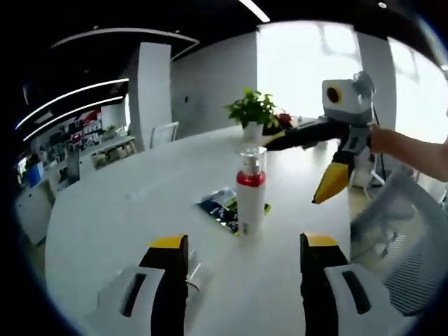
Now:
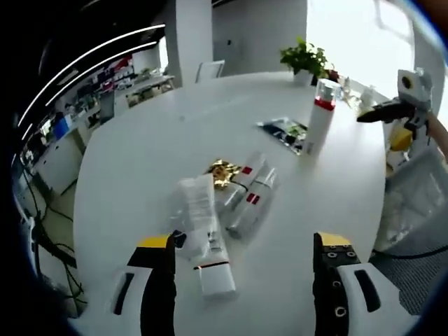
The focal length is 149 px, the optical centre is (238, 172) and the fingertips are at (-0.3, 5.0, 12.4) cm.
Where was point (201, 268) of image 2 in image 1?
out of view
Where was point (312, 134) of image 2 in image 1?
[243, 215]
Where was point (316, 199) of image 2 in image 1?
[256, 288]
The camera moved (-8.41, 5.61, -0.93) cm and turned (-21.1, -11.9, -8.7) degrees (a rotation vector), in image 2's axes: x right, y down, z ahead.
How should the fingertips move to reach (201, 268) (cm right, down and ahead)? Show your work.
Match in image 1: out of view, so can't triangulate
Depth ~ 13.1 cm
Right of the camera ~ -4.0 cm
Down from the camera ~ 10.2 cm
Offset = (right, down, depth) - fingertips = (-4.0, 10.2, 13.1) - (-0.3, 5.0, 12.4) = (-3.7, 5.2, 0.7) cm
Between the fingers? no
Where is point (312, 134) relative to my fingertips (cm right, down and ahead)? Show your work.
Match in image 1: (243, 215)
Lens distortion: too large to triangulate
Depth ~ 24.8 cm
Right of the camera ~ 13.9 cm
Down from the camera ~ -7.1 cm
Offset = (right, down, depth) - fingertips = (13.9, -7.1, 24.8) - (-0.3, 5.0, 12.4) = (14.2, -12.1, 12.4) cm
Between the fingers? no
